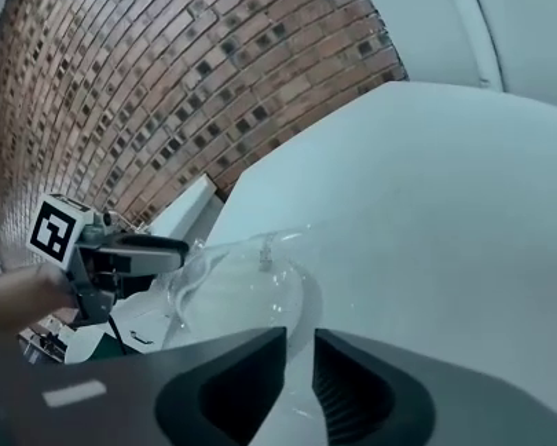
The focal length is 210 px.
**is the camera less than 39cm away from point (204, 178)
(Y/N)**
N

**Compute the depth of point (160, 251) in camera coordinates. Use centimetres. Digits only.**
23.7

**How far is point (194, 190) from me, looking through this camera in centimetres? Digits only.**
81.9

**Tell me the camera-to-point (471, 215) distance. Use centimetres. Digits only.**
12.0

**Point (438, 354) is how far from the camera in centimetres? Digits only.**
8.1

